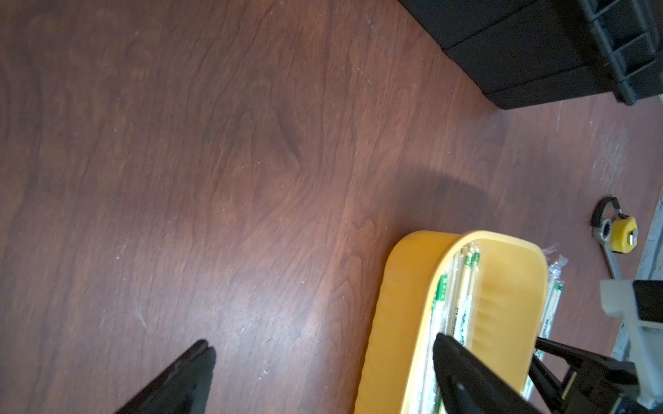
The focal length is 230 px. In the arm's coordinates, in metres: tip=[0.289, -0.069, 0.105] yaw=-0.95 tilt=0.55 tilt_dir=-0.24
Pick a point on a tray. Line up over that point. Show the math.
Tray: pixel (402, 304)
Spot straight below the gripper: (276, 266)
Error right in the picture ≈ 0.093 m
Error up in the picture ≈ -0.033 m
Picture right, in the arm's axes = (cos(yaw), sin(yaw)) = (cos(-0.95), sin(-0.95)) = (0.582, -0.813)
Picture up, in the arm's axes = (-sin(yaw), cos(yaw)) = (0.813, 0.582)
Move = error right × picture right + error up × picture up = 0.093 × (0.582, -0.813) + (-0.033) × (0.813, 0.582) = (0.027, -0.095) m
Goal = tip + move = (0.289, -0.069) + (0.027, -0.095) = (0.316, -0.164) m
Length of the move = √(0.027² + (-0.095)²) = 0.099 m
Lined up to begin with (within 0.02 m)? 0.099 ≥ 0.02, so no
